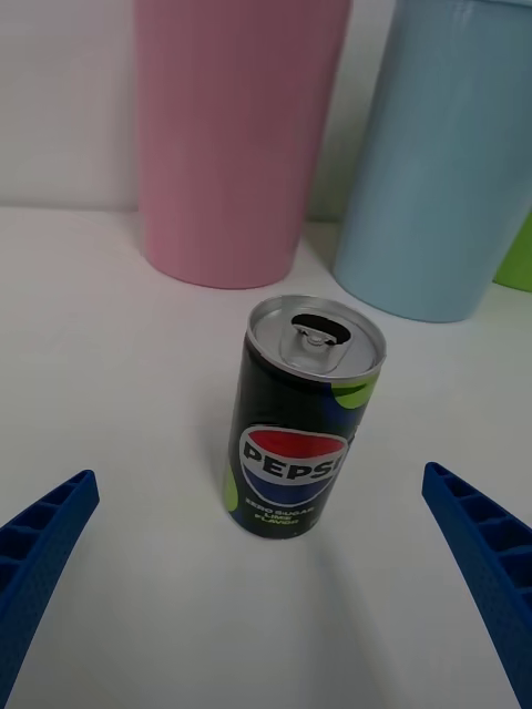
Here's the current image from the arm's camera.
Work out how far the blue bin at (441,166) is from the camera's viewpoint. Its depth is about 31.4 cm.
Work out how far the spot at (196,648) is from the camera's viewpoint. Its depth is about 16.1 cm.
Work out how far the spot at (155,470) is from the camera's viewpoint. Its depth is about 22.5 cm.
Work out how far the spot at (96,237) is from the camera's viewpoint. Its depth is about 43.3 cm.
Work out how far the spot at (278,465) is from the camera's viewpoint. Its depth is about 16.9 cm.
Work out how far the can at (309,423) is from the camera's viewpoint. Its depth is about 15.3 cm.
